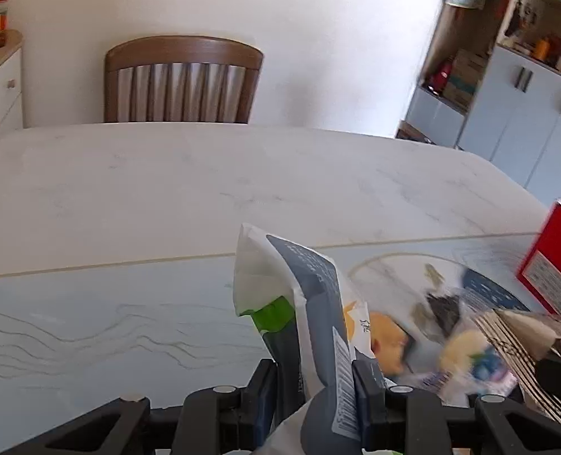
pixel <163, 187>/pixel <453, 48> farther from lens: pixel <453, 48>
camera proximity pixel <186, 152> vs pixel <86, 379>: pixel <86, 379>
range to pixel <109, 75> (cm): 94.6
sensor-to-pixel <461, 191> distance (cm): 61.4
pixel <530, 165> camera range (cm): 218.1
